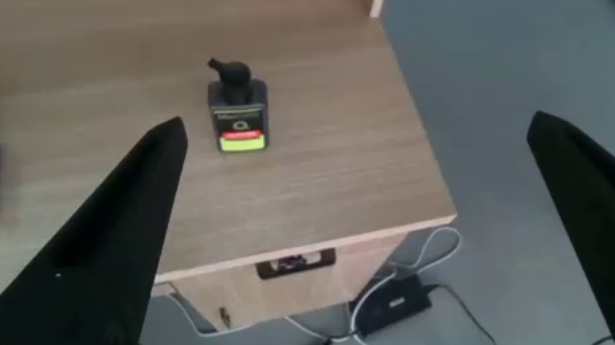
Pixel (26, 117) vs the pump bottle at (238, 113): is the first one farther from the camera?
Yes.
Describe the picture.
A small dark container with a black top stands on a wooden desk, seen between two black gripper fingers, with cables and a black box-shaped device on the grey floor below.
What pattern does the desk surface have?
It has a light brown wood-grain pattern.
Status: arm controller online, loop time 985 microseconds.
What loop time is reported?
985 microseconds
